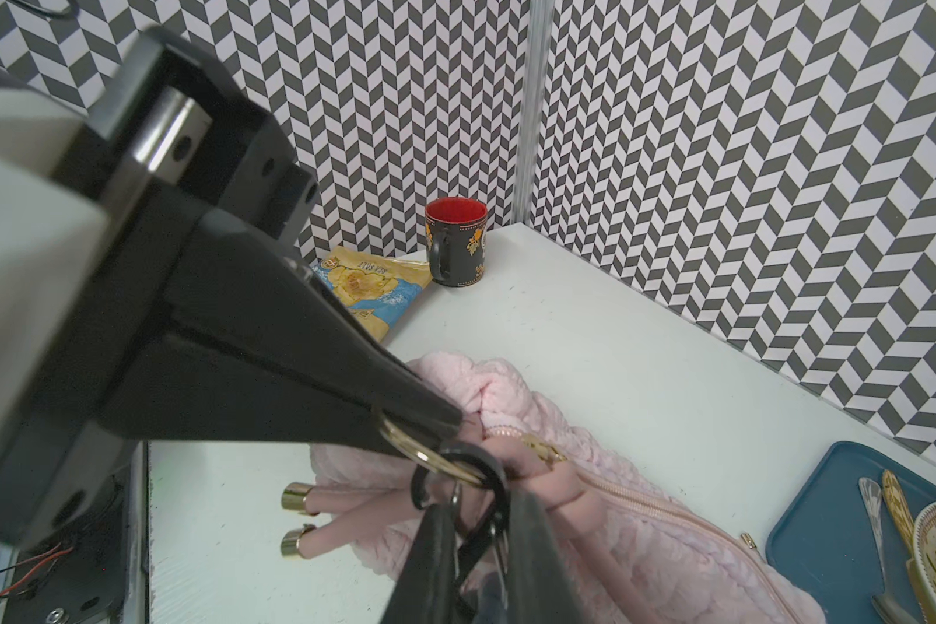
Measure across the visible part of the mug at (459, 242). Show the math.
Real span ≈ 8.8 cm
Edges: (427, 242), (484, 242)
Span in pixels = 484 - 427 = 57 px
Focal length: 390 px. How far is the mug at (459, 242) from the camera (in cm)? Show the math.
Distance from the camera = focal length * real span / span in pixels = 390 * 8.8 / 57 = 60.2 cm
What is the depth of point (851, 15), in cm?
37.5
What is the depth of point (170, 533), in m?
0.332
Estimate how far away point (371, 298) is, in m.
0.550
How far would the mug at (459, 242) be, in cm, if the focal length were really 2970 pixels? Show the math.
Distance from the camera = focal length * real span / span in pixels = 2970 * 8.8 / 57 = 458.5 cm
